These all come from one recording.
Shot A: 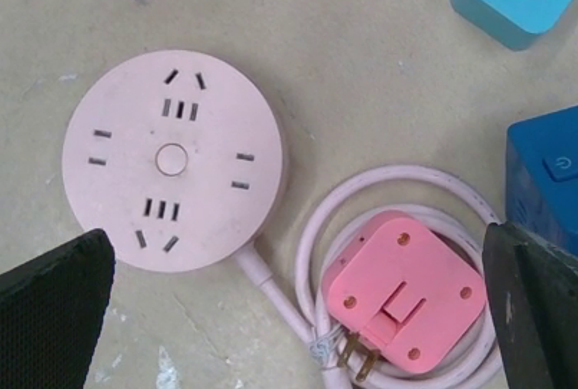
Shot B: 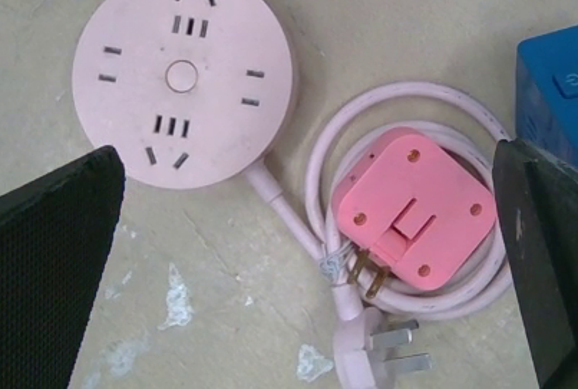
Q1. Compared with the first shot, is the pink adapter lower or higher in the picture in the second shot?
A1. higher

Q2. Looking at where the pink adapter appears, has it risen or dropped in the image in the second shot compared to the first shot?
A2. risen

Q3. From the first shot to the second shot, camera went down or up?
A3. down

